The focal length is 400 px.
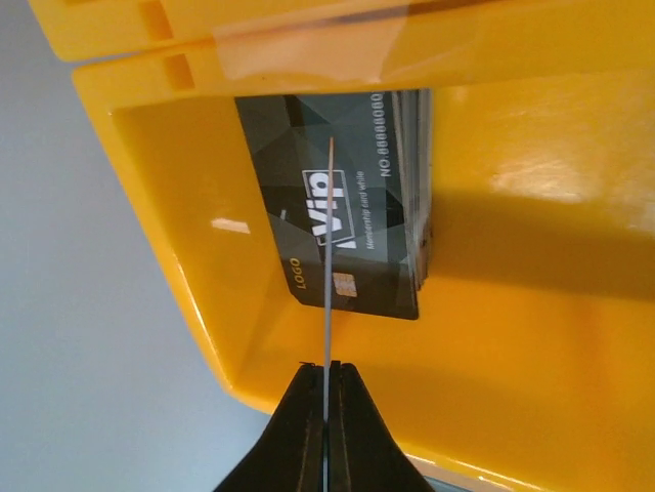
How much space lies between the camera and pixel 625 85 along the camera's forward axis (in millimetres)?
112

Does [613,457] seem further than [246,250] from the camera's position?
No

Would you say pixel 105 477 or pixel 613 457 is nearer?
pixel 613 457

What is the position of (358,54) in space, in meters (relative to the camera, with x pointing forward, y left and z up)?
(0.065, -0.006, 0.030)

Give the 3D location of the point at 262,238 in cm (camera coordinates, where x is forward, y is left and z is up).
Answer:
(15.0, 2.3, 0.2)

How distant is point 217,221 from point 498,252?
107 millimetres

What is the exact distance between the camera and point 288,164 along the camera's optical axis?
0.134 metres

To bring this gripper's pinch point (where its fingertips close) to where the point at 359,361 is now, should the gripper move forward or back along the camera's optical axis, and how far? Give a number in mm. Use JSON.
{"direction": "forward", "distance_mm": 47}

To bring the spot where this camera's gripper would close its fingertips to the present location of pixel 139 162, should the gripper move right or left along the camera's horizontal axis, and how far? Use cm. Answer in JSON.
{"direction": "left", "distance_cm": 4.8}

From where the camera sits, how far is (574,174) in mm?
130

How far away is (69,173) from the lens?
0.554 ft

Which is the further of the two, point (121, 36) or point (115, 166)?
point (115, 166)

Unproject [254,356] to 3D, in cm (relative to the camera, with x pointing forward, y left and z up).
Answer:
(15.0, 2.6, -4.2)

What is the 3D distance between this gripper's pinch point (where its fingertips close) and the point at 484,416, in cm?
5.7

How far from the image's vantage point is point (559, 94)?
0.390 feet

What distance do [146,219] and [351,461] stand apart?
0.086 m

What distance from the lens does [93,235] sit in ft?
0.599

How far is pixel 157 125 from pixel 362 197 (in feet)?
0.211

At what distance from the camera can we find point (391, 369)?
0.138 metres

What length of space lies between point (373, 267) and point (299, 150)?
50mm

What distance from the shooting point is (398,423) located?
123 millimetres

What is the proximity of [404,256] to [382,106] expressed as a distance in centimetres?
5.3

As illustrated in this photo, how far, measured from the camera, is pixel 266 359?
0.149m

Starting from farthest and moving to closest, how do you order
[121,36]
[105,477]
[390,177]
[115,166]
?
1. [105,477]
2. [390,177]
3. [115,166]
4. [121,36]

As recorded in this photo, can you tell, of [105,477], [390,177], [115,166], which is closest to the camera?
[115,166]

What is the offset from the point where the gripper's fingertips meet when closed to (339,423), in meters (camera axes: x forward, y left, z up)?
(-0.027, -0.002, 0.003)
